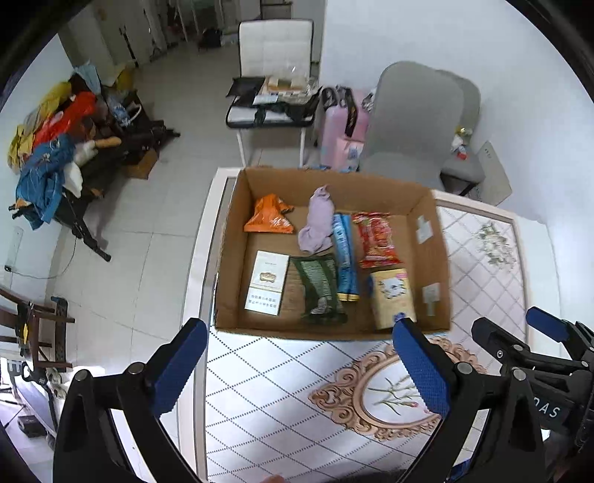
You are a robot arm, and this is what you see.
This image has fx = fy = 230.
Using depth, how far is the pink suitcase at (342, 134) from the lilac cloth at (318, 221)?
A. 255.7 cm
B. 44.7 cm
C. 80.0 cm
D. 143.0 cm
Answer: C
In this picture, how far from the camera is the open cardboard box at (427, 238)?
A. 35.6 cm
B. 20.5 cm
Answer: A
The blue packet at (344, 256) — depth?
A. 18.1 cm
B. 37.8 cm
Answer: B
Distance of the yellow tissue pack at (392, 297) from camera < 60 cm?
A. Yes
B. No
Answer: A
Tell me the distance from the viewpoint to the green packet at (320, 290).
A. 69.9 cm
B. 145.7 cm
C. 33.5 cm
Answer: C
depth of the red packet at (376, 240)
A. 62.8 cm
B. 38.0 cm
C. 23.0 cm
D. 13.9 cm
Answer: B
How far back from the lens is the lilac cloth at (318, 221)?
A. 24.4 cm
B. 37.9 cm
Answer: B
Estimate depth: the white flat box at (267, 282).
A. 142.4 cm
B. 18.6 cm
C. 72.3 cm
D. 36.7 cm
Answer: D
